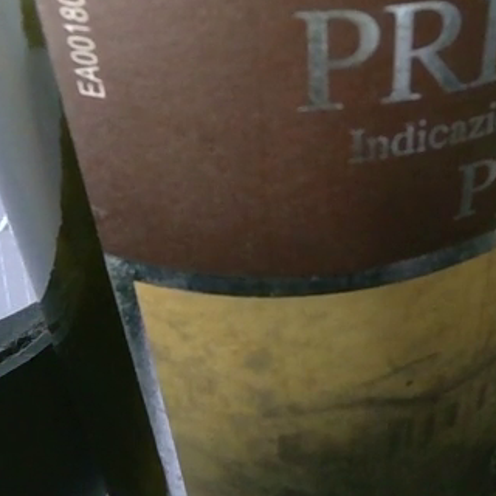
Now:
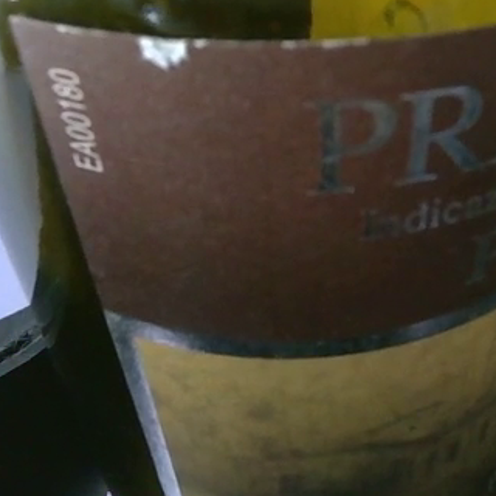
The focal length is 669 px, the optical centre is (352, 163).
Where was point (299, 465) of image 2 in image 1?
moved
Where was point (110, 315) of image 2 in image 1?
on the gripper
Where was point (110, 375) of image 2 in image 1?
on the gripper
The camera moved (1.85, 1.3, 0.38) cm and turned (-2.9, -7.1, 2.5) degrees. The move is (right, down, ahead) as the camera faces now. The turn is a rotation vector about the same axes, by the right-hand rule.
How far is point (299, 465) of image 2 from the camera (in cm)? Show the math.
In image 1: it moved, so can't triangulate
Estimated depth ≈ 7.4 cm
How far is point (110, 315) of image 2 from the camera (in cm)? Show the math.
In image 1: it moves with the camera, so can't triangulate
Estimated depth ≈ 6.7 cm
